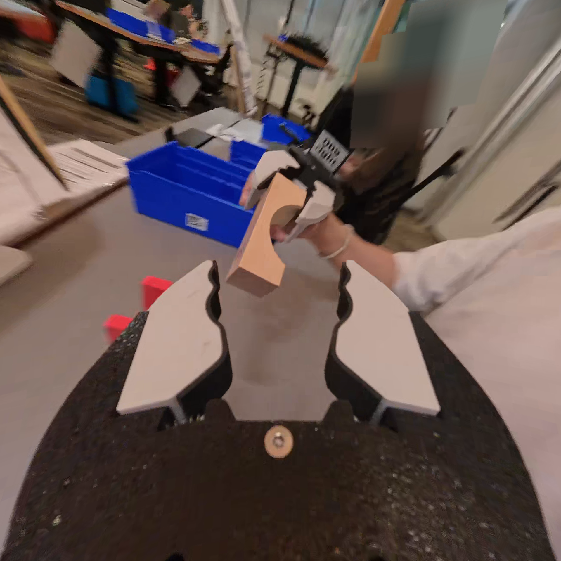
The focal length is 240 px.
Distance (the grey bench at (76, 303), the surface at (472, 332)):
21.4 inches.
foreground pick, the grey bench at (76, 303) vs the surface at (104, 132):
The grey bench at (76, 303).
closer to camera (the surface at (472, 332) vs the surface at (495, 179)):
The surface at (472, 332).
distance between the surface at (104, 132) and the surface at (224, 233):
109.0 inches.
the surface at (489, 536) camera range:
1.5 inches.
range to the surface at (242, 410):
11.8 inches.
farther target (the surface at (224, 233), the surface at (422, 227)):
The surface at (422, 227).
